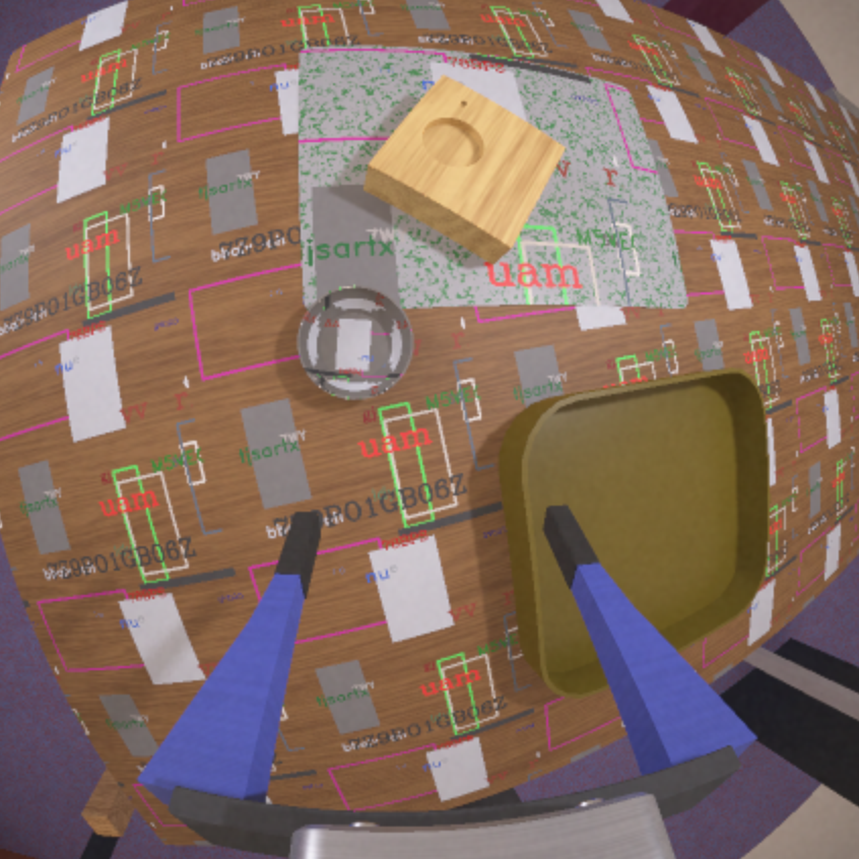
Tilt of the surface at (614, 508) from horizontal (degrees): 0°
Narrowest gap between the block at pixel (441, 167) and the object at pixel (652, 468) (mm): 118 mm
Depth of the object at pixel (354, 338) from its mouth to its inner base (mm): 20 mm
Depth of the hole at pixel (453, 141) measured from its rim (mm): 10 mm
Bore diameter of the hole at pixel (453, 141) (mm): 51 mm
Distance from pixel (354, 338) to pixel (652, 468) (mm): 295 mm
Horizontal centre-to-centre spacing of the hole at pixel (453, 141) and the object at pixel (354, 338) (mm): 178 mm
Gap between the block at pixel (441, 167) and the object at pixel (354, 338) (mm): 77 mm
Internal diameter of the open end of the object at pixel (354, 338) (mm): 79 mm
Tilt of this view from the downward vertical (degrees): 13°
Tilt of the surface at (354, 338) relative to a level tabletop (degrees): 0°
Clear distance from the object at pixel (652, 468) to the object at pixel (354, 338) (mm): 96 mm
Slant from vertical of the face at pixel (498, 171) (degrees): 90°
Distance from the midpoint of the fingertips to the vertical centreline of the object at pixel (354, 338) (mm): 92 mm
